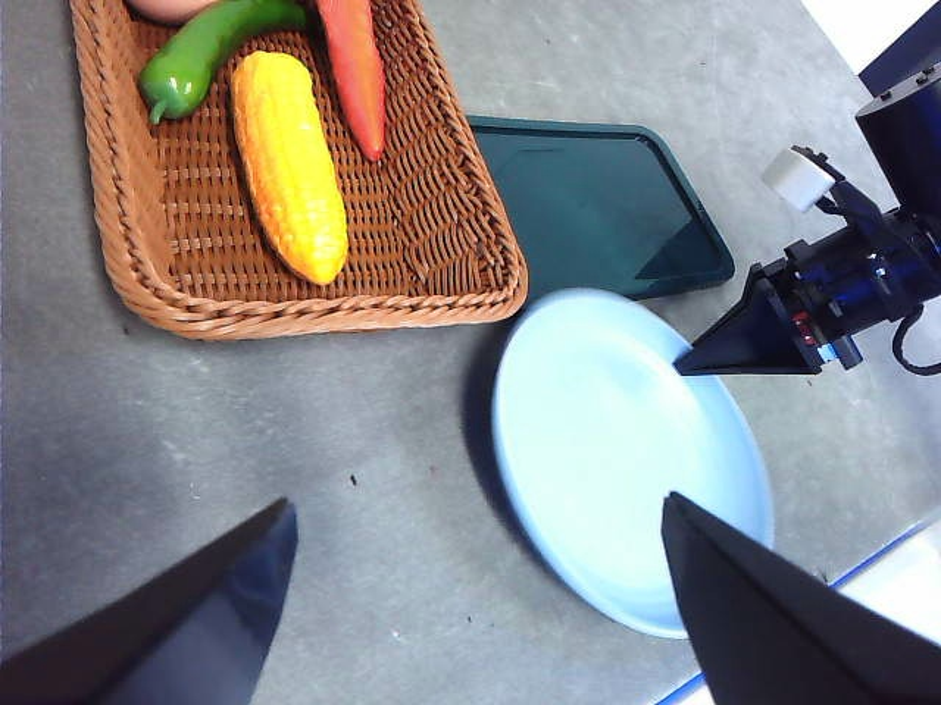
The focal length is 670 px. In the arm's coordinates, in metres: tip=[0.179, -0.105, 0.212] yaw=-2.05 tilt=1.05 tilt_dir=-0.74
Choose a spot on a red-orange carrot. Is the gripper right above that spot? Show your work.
Red-orange carrot: pixel (353, 72)
Going straight down, the gripper lands at: (280, 695)
Error right in the image ≈ -0.026 m, ignoring height (the point only appears right of the landing spot because of the viewpoint)
Error up in the image ≈ 0.328 m
Image right, in the arm's axes = (cos(yaw), sin(yaw)) = (cos(-2.05), sin(-2.05)) = (-0.461, -0.887)
Image up, in the arm's axes = (-sin(yaw), cos(yaw)) = (0.887, -0.461)
Move = error right * image right + error up * image up = -0.026 * (-0.461, -0.887) + 0.328 * (0.887, -0.461) = (0.303, -0.128) m
Target = tip + move = (0.179, -0.105) + (0.303, -0.128) = (0.482, -0.233) m
Distance to move = sqrt(0.303^2 + (-0.128)^2) = 0.329 m
Lined up (within 0.02 m)? 0.329 >= 0.02, so no
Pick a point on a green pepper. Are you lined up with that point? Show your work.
Green pepper: pixel (206, 46)
Going straight down, the gripper lands at: (280, 695)
Error right in the image ≈ -0.104 m
Error up in the image ≈ 0.298 m
Image right, in the arm's axes = (cos(yaw), sin(yaw)) = (cos(-2.05), sin(-2.05)) = (-0.461, -0.887)
Image up, in the arm's axes = (-sin(yaw), cos(yaw)) = (0.887, -0.461)
Move = error right * image right + error up * image up = -0.104 * (-0.461, -0.887) + 0.298 * (0.887, -0.461) = (0.312, -0.045) m
Target = tip + move = (0.179, -0.105) + (0.312, -0.045) = (0.491, -0.150) m
Distance to move = sqrt(0.312^2 + (-0.045)^2) = 0.315 m
Lined up (within 0.02 m)? 0.315 >= 0.02, so no
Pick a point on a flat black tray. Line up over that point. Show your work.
Flat black tray: pixel (603, 206)
Going straight down, the gripper lands at: (280, 695)
Error right in the image ≈ 0.184 m
Error up in the image ≈ 0.355 m
Image right, in the arm's axes = (cos(yaw), sin(yaw)) = (cos(-2.05), sin(-2.05)) = (-0.461, -0.887)
Image up, in the arm's axes = (-sin(yaw), cos(yaw)) = (0.887, -0.461)
Move = error right * image right + error up * image up = 0.184 * (-0.461, -0.887) + 0.355 * (0.887, -0.461) = (0.230, -0.327) m
Target = tip + move = (0.179, -0.105) + (0.230, -0.327) = (0.409, -0.432) m
Distance to move = sqrt(0.230^2 + (-0.327)^2) = 0.400 m
Lined up to begin with (within 0.02 m)? 0.400 >= 0.02, so no
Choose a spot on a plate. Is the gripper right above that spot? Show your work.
Plate: pixel (618, 456)
Going straight down, the gripper lands at: (280, 695)
Error right in the image ≈ 0.177 m
Error up in the image ≈ 0.141 m
Image right, in the arm's axes = (cos(yaw), sin(yaw)) = (cos(-2.05), sin(-2.05)) = (-0.461, -0.887)
Image up, in the arm's axes = (-sin(yaw), cos(yaw)) = (0.887, -0.461)
Move = error right * image right + error up * image up = 0.177 * (-0.461, -0.887) + 0.141 * (0.887, -0.461) = (0.043, -0.222) m
Target = tip + move = (0.179, -0.105) + (0.043, -0.222) = (0.222, -0.327) m
Distance to move = sqrt(0.043^2 + (-0.222)^2) = 0.226 m
Lined up (within 0.02 m)? 0.226 >= 0.02, so no
